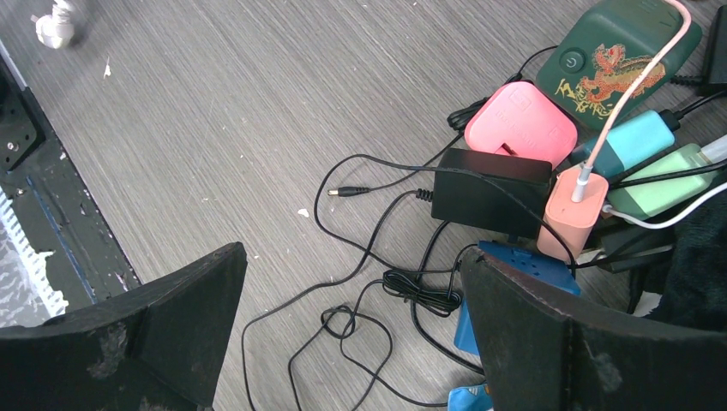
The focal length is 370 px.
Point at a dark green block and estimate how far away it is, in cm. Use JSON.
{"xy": [621, 32], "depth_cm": 19.5}
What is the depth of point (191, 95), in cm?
36.5
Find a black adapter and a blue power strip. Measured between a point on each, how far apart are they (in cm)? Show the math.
Black adapter: at (471, 203), depth ~ 24.8 cm
Blue power strip: at (536, 265), depth ~ 23.3 cm
Offset across the image ~ 5.4 cm
Depth offset = 24.8 - 23.3 = 1.5 cm
Straight-line distance = sqrt(offset across the image**2 + depth offset**2) = sqrt(5.4**2 + 1.5**2) = 5.6 cm
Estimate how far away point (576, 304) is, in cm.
8.8
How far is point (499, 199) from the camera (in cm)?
23.7
